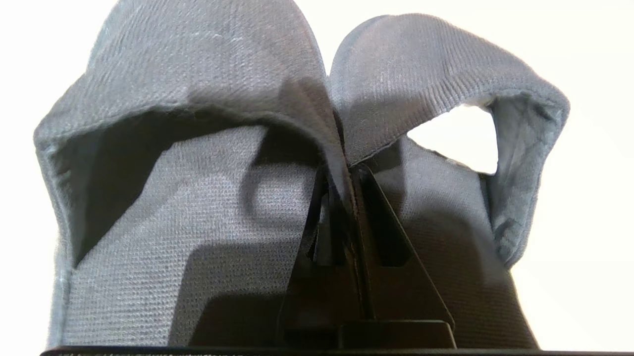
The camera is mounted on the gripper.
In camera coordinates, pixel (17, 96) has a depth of 277 millimeters.
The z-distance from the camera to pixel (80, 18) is 269 millimeters.
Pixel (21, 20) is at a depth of 270 millimeters.
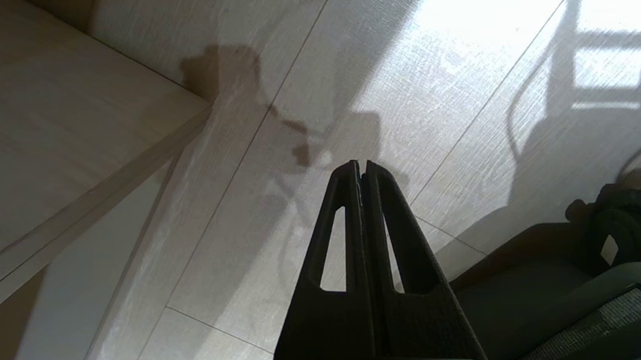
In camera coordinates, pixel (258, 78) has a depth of 415 millimeters.
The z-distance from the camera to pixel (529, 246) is 490 millimeters.
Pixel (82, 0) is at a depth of 387 millimeters.
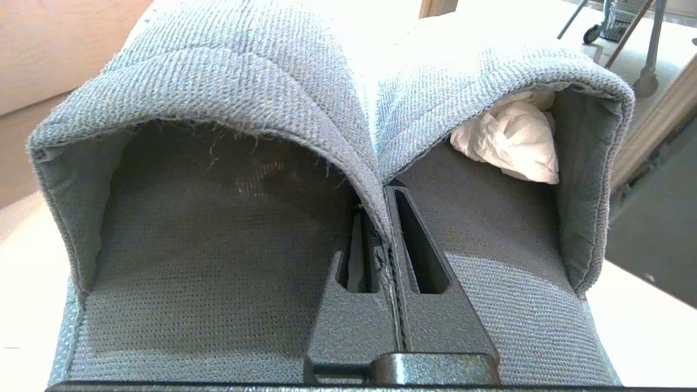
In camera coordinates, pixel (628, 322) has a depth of 776 millimeters.
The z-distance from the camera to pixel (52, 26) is 1102 millimeters.
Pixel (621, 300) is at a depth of 816 millimeters.
